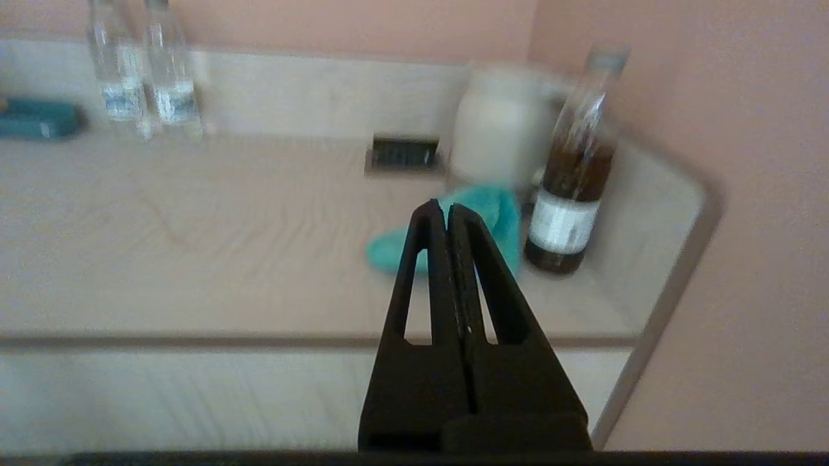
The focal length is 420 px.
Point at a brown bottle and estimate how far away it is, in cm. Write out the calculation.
Pixel: (577, 172)
Endpoints: (551, 272), (607, 50)
Size in pixels = √((607 - 551)² + (272 - 50)²) = 229 px
Real size ≈ 22.2 cm
Depth = focal length × real size / size in pixels = 420 × 22.2 / 229 = 40.7 cm
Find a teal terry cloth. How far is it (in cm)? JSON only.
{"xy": [490, 199], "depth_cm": 46.6}
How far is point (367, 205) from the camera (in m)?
0.590
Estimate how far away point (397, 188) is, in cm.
64.0
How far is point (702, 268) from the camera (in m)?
0.343
